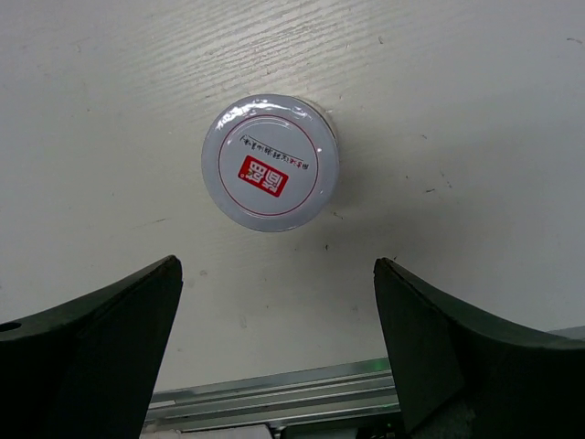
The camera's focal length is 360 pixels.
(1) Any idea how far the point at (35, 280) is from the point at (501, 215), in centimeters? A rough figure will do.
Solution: around 38 centimeters
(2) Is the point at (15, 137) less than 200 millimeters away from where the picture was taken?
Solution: no
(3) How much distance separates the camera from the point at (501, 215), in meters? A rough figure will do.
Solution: around 0.25 meters
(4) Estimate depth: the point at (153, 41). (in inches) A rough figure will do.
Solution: around 9 inches
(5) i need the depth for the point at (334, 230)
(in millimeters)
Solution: around 263 millimeters
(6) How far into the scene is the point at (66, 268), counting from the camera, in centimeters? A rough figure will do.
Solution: around 30 centimeters
